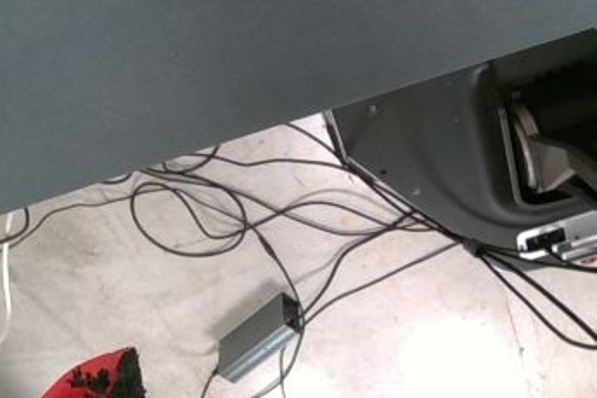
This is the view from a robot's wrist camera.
Query: Check the length of the small grey box. I need it in centimetres. Roughly is fine. Number only.
Result: 24
Query: Estimate the distance between the camera and the small grey box. I need it in centimetres. Roughly is fine. Number only.
Result: 153
